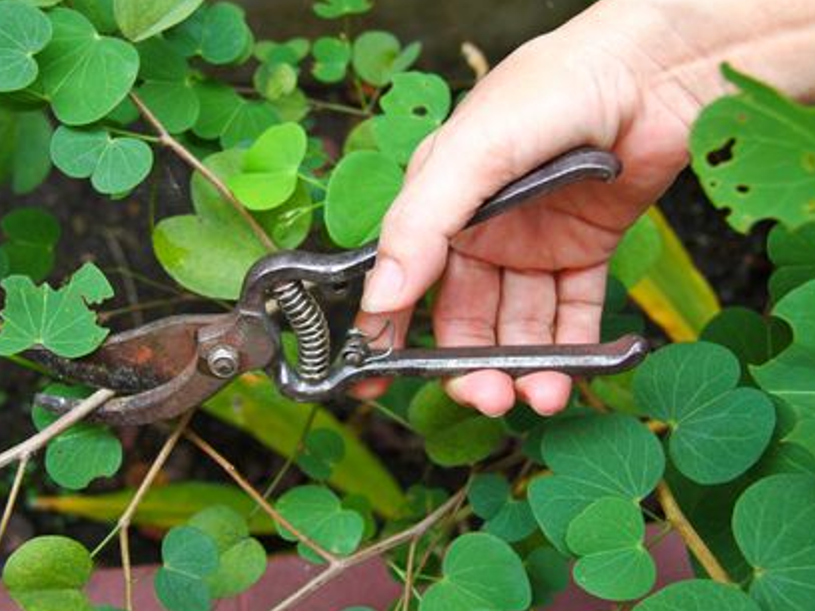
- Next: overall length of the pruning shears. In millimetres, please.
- around 199 mm
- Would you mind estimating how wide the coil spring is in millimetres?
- around 11 mm
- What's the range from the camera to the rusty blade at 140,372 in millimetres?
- around 658 mm
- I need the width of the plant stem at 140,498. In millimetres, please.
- around 3 mm
